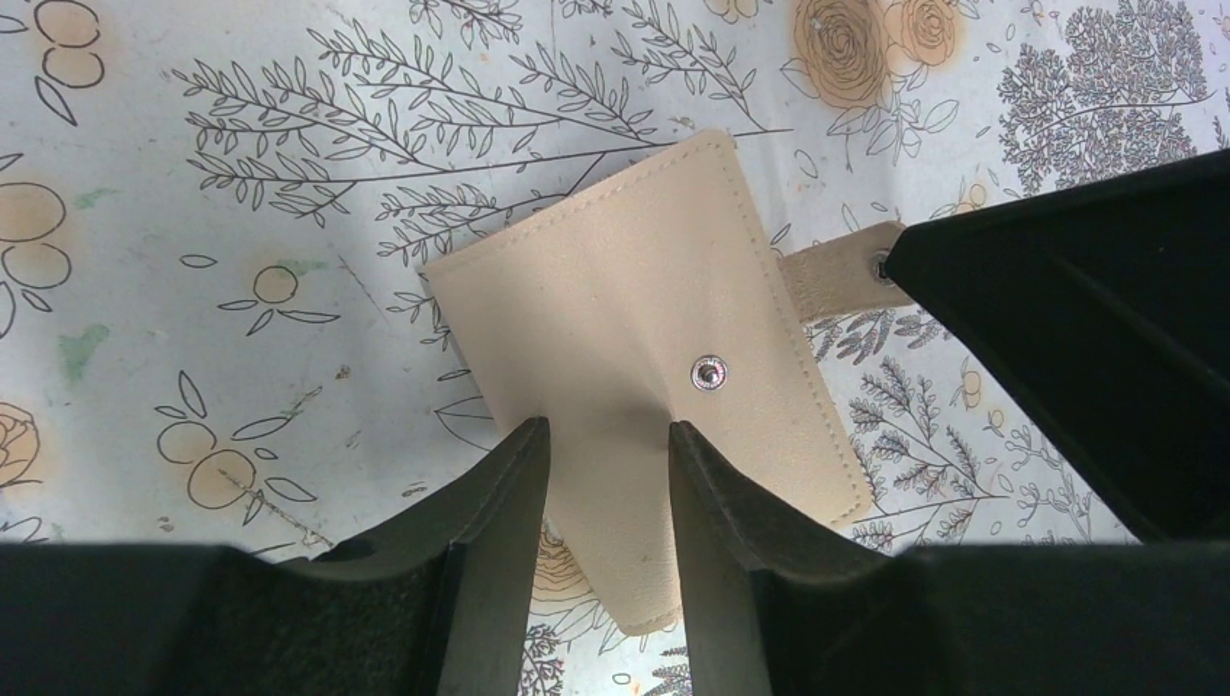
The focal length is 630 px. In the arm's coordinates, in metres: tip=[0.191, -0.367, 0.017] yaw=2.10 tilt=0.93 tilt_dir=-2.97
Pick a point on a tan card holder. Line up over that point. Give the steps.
Tan card holder: pixel (624, 305)
Spot straight below the gripper: (607, 432)
Gap right in the picture ≈ 0.002 m
Gap up in the picture ≈ 0.030 m
Picture right, in the arm's axes = (cos(yaw), sin(yaw)) = (cos(2.10), sin(2.10)) = (-0.505, 0.863)
Picture up, in the arm's axes = (-sin(yaw), cos(yaw)) = (-0.863, -0.505)
Move = gap right · picture right + gap up · picture up = 0.002 · (-0.505, 0.863) + 0.030 · (-0.863, -0.505) = (-0.027, -0.013) m
Goal = tip + move = (0.191, -0.367) + (-0.027, -0.013) = (0.164, -0.380) m
Length of the move = √((-0.027)² + (-0.013)²) = 0.030 m
Lined up already (within 0.02 m)? 0.030 ≥ 0.02, so no
